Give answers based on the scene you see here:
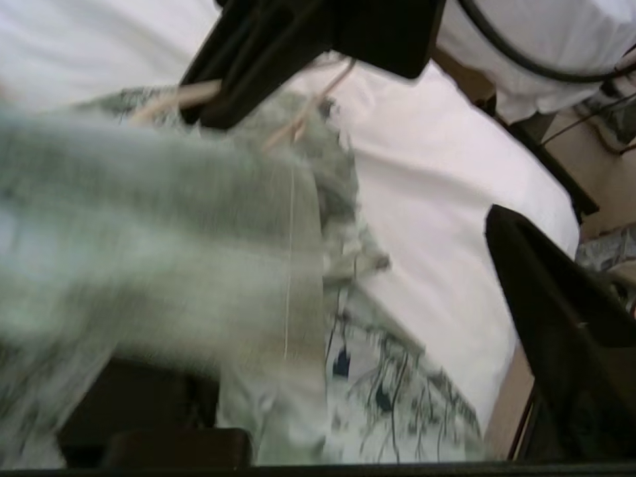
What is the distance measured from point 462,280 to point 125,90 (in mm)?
310

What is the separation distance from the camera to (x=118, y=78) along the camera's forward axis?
1.076 feet

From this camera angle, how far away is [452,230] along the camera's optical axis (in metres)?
0.385

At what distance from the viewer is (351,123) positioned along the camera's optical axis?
0.388 meters

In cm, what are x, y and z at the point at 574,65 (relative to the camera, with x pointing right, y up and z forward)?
(51.2, 34.5, 84.1)

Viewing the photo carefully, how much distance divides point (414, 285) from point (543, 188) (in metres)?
0.217

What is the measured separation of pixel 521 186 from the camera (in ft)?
1.434

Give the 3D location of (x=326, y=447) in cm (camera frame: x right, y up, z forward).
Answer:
(0.6, -14.2, 28.6)

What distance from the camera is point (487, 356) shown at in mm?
363

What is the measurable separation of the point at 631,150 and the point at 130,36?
1.832 metres

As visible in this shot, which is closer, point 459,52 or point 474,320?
point 474,320

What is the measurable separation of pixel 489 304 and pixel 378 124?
0.193m

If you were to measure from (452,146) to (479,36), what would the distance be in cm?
59.8

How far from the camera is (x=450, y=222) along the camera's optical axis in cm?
38.8

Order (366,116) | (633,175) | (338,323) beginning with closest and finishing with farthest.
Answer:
(338,323), (366,116), (633,175)

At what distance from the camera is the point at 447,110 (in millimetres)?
445

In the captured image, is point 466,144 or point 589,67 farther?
point 589,67

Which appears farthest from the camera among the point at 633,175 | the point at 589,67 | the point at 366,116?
the point at 633,175

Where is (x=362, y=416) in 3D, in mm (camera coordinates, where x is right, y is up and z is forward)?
(31, -126, 298)

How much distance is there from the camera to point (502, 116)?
3.394ft

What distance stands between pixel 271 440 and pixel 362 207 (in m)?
0.192

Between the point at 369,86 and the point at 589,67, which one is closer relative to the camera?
the point at 369,86

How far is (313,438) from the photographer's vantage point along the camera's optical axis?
285 millimetres
